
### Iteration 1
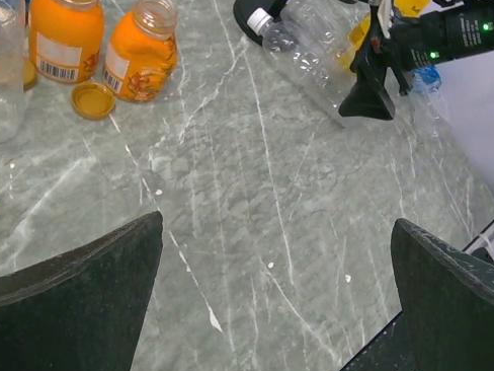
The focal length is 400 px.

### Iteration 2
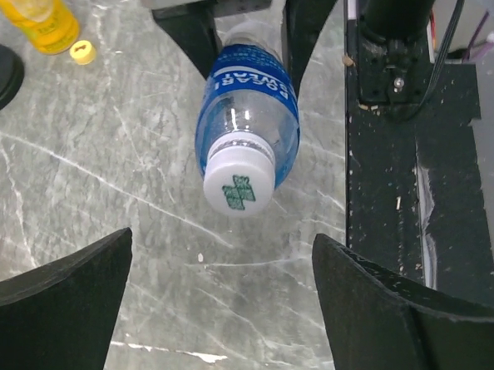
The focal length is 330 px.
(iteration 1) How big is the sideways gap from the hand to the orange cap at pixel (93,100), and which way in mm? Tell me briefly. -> Approximately 204 mm to the left.
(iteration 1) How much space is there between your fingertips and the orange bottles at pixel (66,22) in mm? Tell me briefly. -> The fingertips are 316 mm from the orange bottles at pixel (66,22).
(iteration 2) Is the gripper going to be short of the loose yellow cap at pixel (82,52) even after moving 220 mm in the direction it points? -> Yes.
